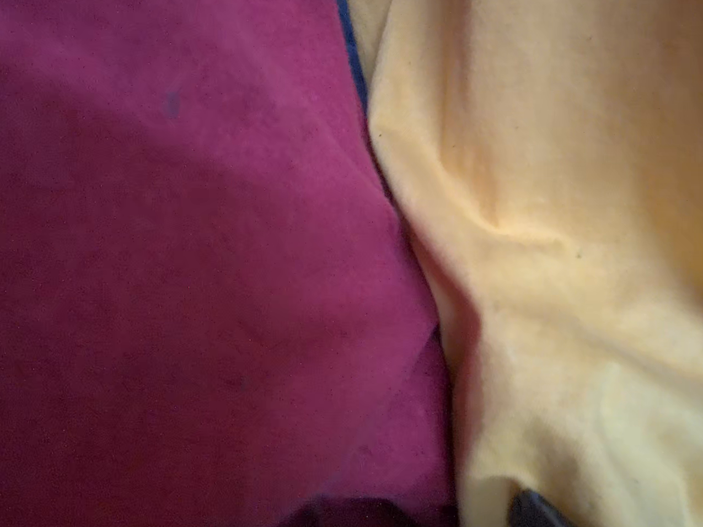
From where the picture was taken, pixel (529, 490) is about 87 mm away.
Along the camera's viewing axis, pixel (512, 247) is 111 mm out.
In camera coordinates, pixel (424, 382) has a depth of 113 mm.
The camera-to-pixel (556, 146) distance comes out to 109 mm.
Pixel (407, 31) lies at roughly 117 mm from the camera.
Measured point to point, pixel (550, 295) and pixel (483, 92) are 57 mm apart.
